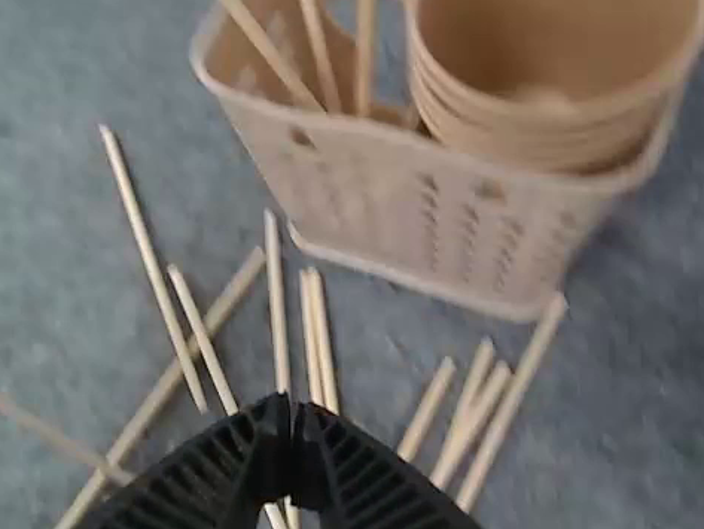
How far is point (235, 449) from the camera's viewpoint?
0.110 metres

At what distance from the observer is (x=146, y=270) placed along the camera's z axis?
1.234 feet

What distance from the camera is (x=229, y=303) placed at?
361mm

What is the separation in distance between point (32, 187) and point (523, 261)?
29.7cm

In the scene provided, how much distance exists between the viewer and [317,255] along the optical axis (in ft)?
1.198

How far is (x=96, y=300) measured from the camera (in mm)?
374

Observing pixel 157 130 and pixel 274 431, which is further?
pixel 157 130

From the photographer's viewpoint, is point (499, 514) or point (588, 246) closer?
point (499, 514)

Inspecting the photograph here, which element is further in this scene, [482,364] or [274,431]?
[482,364]

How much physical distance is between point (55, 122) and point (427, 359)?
276mm

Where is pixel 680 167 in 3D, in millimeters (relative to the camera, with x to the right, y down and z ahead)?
(170, -50, 355)

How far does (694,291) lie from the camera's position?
13.01 inches

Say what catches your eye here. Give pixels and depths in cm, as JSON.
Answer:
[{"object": "loose chopsticks", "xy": [152, 260], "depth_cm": 37.7}]

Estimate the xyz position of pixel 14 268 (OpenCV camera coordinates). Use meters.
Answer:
(-0.196, 0.003, 0.389)

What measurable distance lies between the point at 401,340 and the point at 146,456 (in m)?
0.144

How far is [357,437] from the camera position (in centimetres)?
11.2

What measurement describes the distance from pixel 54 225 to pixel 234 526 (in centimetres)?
34.3

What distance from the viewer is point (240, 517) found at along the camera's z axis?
0.100 m
